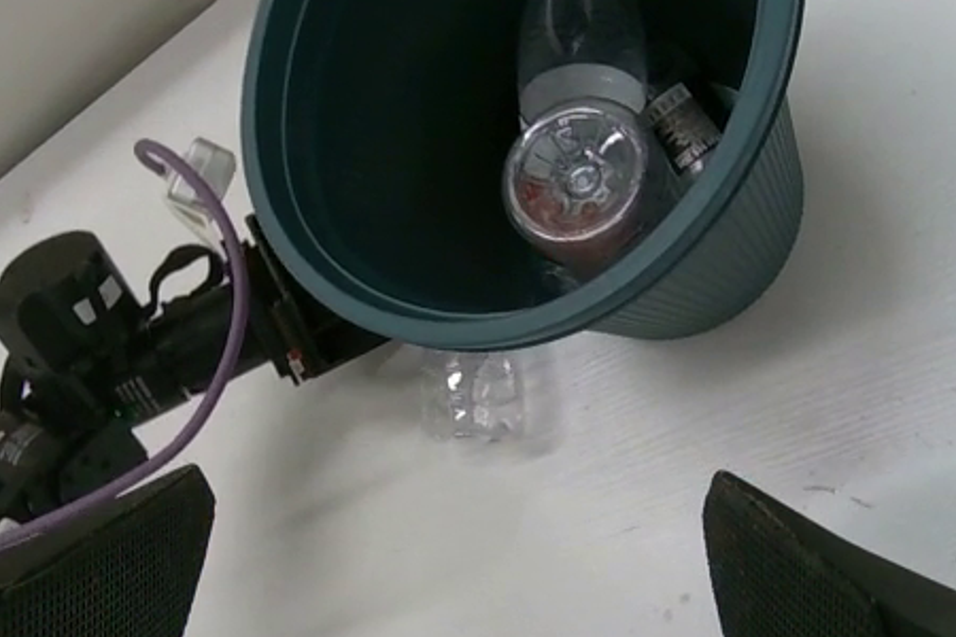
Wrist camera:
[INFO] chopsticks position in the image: not in the image
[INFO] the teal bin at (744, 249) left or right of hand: right
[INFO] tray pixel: tray not visible
